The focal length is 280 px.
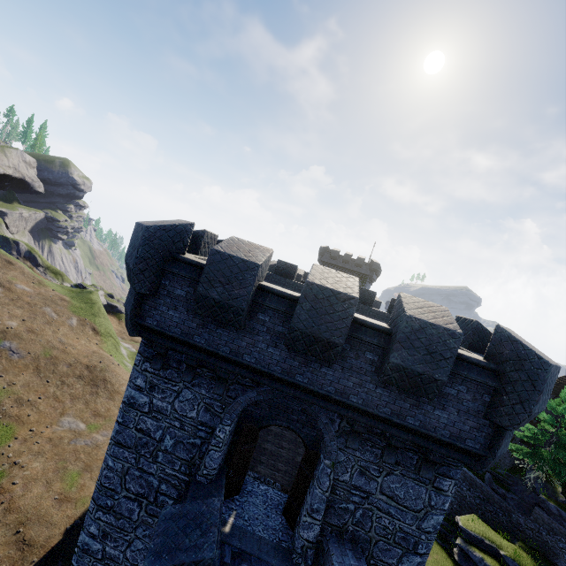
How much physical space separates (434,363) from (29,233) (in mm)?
96814

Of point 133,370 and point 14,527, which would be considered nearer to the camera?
point 133,370

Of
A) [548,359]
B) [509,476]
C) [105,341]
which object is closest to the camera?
[548,359]

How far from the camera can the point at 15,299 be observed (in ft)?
104

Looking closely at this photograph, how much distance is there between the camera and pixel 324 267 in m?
7.97

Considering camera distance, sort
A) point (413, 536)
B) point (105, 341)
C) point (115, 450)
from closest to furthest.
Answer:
point (413, 536) → point (115, 450) → point (105, 341)

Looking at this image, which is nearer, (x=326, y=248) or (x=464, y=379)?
(x=464, y=379)

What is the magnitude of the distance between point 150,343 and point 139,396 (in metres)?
1.67

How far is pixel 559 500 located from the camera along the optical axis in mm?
21297

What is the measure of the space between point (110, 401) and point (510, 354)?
30.7m

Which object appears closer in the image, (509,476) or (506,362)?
(506,362)

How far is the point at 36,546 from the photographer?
14312 mm

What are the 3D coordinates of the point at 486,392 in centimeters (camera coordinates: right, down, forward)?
(500, 268, 694)

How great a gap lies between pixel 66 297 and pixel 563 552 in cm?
5324

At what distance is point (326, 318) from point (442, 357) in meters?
2.80

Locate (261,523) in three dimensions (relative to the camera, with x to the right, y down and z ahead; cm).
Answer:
(-66, 735, 863)

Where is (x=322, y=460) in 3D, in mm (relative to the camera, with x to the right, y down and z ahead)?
(1129, 5086, 8117)

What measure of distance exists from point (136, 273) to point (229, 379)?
12.8 ft

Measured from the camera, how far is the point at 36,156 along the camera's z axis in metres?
77.2

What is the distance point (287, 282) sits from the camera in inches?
689

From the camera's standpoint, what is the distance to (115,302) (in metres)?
54.7

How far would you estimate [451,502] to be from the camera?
25391 mm

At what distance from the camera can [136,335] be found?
812 cm
